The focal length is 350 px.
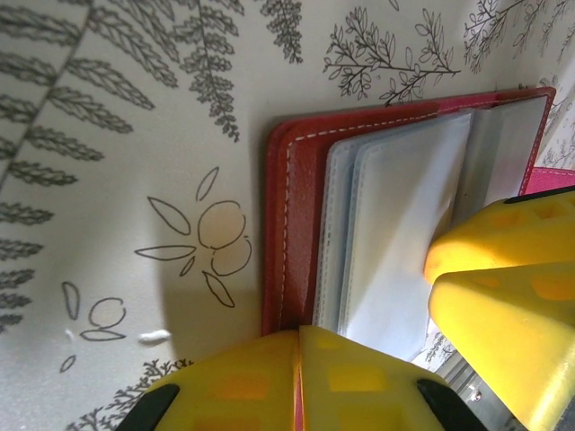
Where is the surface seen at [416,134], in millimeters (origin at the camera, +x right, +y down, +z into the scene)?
(33, -22, 92)

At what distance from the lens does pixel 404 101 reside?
9.4 centimetres

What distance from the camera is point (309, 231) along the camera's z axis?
81 mm

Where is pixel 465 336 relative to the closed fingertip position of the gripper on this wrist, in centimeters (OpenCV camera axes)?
(4.6, -0.2, 0.1)

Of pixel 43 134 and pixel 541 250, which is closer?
pixel 43 134

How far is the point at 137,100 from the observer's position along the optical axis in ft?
0.164

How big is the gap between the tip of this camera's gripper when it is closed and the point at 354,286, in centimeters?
2.2

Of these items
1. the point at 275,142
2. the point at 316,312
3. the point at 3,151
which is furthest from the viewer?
the point at 316,312

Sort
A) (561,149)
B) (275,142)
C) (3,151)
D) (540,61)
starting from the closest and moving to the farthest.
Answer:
(3,151) < (275,142) < (540,61) < (561,149)

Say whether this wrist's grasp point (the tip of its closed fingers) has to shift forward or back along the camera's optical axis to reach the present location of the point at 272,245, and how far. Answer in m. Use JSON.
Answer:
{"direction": "back", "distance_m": 0.017}

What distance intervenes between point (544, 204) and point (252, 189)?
0.344 ft

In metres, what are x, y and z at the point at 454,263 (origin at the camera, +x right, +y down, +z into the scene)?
(0.055, 0.016, 0.117)

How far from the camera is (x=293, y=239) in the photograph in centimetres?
7.8

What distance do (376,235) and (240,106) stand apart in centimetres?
5.4

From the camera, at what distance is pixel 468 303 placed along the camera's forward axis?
0.091 metres

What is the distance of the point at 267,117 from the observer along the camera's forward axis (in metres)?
0.066

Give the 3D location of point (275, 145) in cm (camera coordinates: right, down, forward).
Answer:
(-0.3, -1.3, 6.7)

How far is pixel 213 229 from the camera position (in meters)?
0.067

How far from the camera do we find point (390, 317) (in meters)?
0.123

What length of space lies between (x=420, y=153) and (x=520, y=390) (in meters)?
0.064

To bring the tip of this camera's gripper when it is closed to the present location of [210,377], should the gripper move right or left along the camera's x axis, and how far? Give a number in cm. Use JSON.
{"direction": "left", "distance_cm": 1.7}

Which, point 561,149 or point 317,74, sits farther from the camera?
point 561,149

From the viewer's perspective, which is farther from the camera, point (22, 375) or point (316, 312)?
point (316, 312)

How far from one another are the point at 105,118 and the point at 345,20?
1.98 inches

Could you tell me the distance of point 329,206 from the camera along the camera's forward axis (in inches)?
3.17

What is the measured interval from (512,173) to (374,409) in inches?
5.61

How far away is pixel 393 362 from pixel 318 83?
2.29 inches
